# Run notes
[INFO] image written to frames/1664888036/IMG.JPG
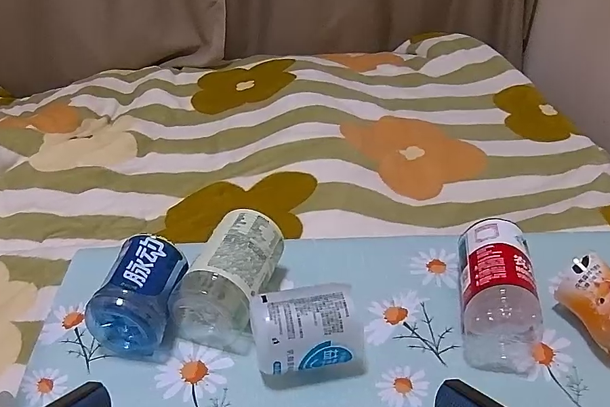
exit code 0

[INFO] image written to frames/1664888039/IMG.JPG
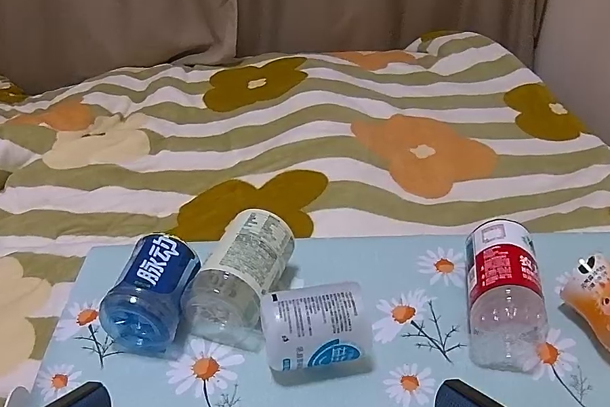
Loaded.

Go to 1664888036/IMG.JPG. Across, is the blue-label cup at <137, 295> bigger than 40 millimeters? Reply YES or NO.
YES
